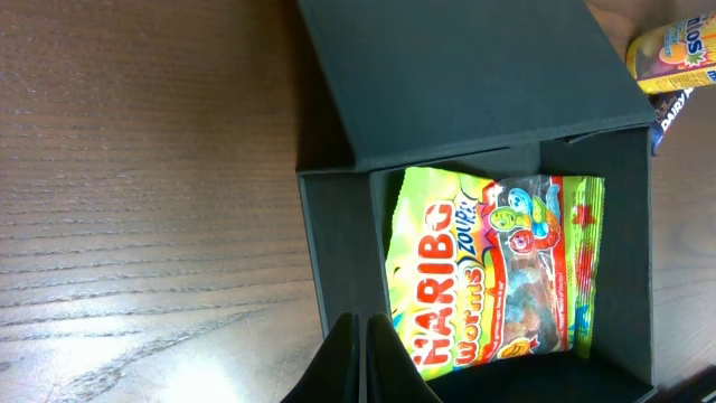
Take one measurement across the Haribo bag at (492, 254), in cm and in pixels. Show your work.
True size ≈ 12.4 cm
Opposite edges: (487, 362), (497, 182)
Size in pixels = √((497 − 487)² + (362 − 182)²) = 180 px
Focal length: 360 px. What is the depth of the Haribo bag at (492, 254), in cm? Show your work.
Depth = focal length × true size / size in pixels = 360 × 12.4 / 180 = 24.8 cm
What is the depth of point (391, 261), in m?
0.220
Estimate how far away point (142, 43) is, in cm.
16.6
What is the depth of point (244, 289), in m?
0.195
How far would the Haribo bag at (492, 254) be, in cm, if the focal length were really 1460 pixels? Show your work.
Depth = focal length × true size / size in pixels = 1460 × 12.4 / 180 = 100.6 cm
